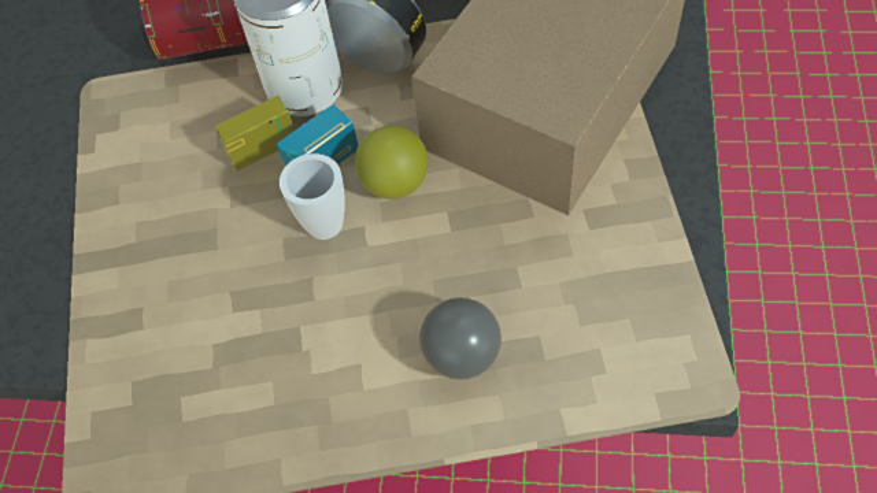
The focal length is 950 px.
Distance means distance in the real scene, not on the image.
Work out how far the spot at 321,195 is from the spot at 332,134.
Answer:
around 0.048 m
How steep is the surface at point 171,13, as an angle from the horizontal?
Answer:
around 40°
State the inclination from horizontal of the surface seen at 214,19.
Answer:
around 61°
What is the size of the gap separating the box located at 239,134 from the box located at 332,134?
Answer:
around 0.017 m
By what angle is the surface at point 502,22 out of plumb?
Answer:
around 90°
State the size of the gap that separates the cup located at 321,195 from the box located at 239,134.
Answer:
around 0.063 m
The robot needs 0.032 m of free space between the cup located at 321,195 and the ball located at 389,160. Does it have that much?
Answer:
no
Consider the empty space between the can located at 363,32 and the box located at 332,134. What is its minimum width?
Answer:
around 0.065 m
